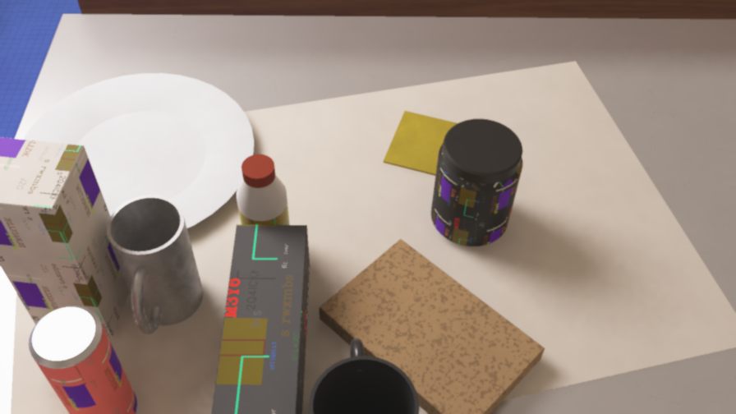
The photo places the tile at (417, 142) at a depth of 0.889 meters.
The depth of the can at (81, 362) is 0.565 meters.
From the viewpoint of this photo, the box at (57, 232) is 0.599 meters away.
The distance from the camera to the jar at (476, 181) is 0.721 meters.
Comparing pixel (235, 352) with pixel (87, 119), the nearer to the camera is pixel (235, 352).
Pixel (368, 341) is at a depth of 0.701 meters.
